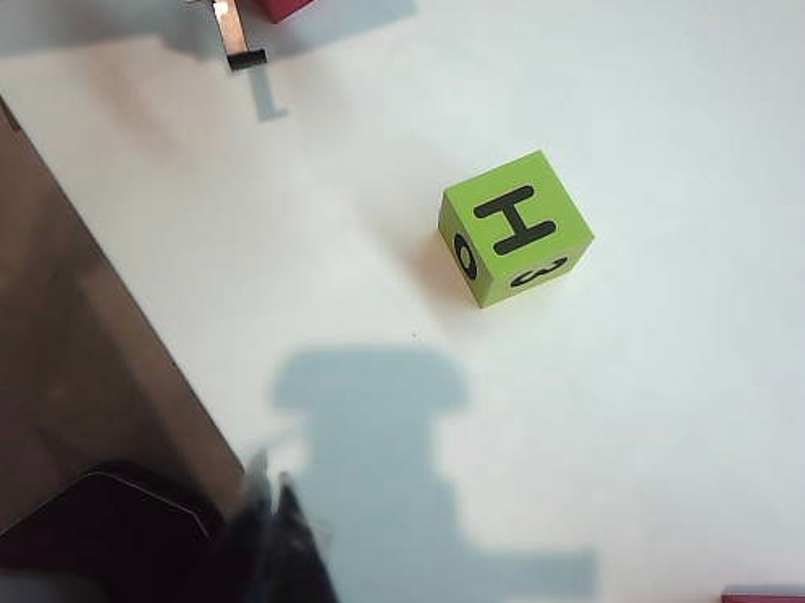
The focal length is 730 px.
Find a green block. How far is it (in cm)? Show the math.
Pixel: (514, 230)
Edge pixels: (454, 256), (570, 198)
Size in pixels = sqrt((570 - 454)**2 + (256 - 198)**2) = 130 px
Physical size ~ 6.3 cm
Distance = focal length * physical size / size in pixels = 730 * 6.3 / 130 = 35.4 cm
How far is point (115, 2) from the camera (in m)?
0.467
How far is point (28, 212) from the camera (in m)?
1.257
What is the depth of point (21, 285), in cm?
120.8
